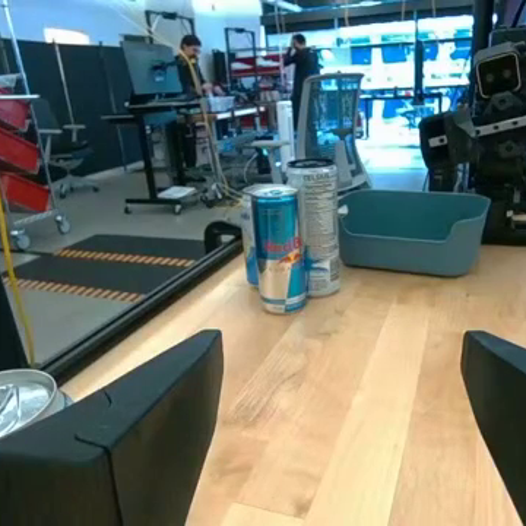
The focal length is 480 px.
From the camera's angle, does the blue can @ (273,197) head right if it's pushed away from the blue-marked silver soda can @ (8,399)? yes
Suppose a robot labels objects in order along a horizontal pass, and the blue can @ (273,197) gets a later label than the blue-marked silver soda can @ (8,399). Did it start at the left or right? left
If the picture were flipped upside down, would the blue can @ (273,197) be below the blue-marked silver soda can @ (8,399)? yes
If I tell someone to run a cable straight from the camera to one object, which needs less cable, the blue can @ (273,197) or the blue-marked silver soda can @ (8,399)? the blue-marked silver soda can
